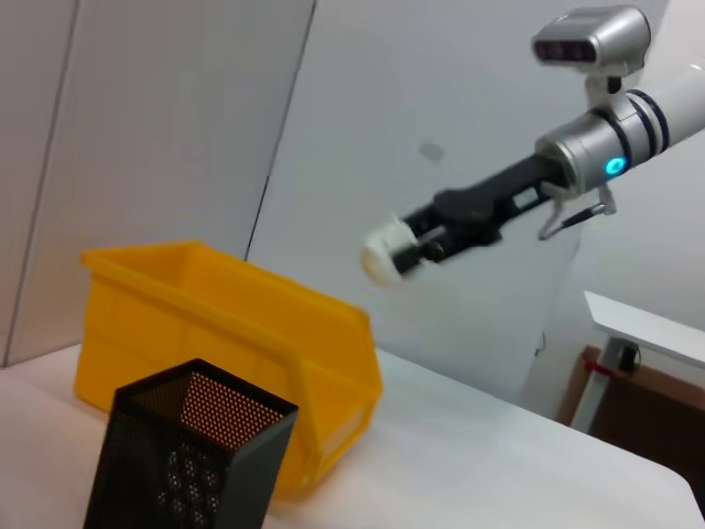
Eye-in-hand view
pixel 653,305 depth (from camera)	9 ft
pixel 44,235 z distance from camera	2 ft
depth to pixel 353,373	2 ft
pixel 672,303 distance from lens	9 ft
pixel 646,214 depth	8 ft
pixel 646,214 / pixel 52,418 distance	8 ft
